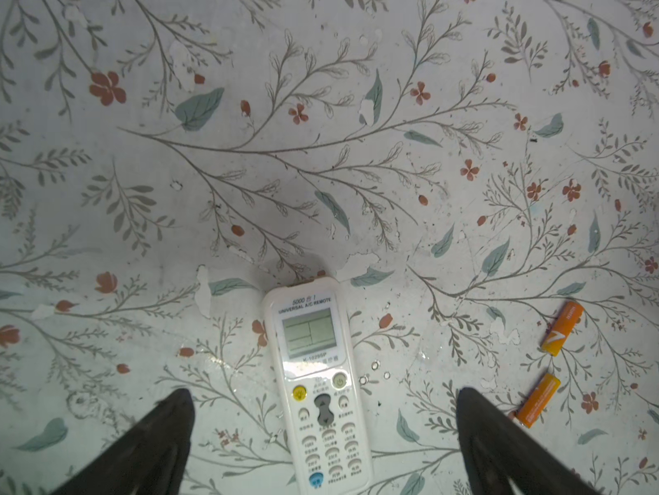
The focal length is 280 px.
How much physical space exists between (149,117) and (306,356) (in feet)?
0.534

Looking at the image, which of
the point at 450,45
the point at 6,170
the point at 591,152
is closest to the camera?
the point at 6,170

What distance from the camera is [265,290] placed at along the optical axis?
0.182 metres

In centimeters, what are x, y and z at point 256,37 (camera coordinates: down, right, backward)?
(-12.2, -4.5, -17.1)

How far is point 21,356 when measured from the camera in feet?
0.515

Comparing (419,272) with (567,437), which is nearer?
(419,272)

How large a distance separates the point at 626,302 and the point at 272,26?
0.344 m

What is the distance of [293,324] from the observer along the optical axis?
16.5cm

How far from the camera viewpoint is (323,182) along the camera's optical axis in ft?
0.603

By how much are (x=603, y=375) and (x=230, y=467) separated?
1.005 ft

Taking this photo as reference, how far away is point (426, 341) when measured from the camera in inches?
8.10

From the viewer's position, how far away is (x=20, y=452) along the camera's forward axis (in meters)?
0.160

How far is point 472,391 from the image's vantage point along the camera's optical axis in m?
0.090

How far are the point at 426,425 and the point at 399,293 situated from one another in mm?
98

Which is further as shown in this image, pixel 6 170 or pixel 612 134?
pixel 612 134

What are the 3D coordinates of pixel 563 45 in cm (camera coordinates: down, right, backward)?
(-14.4, 17.9, -21.2)

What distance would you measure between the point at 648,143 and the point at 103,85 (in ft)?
1.326

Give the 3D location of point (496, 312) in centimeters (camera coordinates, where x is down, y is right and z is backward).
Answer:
(4.7, 12.8, -21.5)

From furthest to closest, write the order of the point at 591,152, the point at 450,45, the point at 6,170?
the point at 591,152, the point at 450,45, the point at 6,170

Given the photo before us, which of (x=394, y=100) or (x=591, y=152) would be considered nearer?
(x=394, y=100)

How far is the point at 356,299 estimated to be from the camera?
19.4 centimetres

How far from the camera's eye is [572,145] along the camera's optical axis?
220 millimetres

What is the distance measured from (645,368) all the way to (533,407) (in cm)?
12.4
